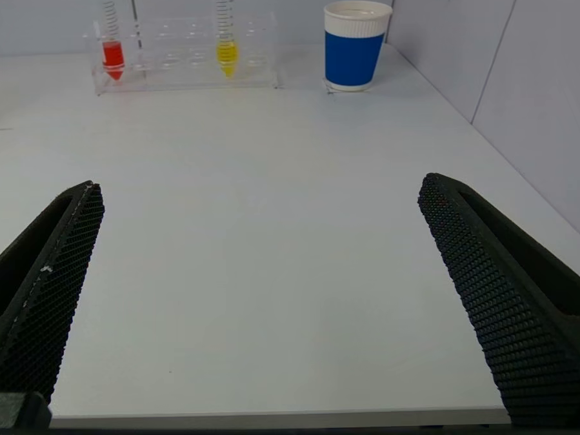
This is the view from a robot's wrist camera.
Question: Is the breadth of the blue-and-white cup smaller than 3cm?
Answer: no

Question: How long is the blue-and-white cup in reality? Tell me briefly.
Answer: The length of the blue-and-white cup is about 11.1cm.

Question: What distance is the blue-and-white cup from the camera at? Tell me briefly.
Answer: Measured from the camera, the blue-and-white cup is 45.9cm away.

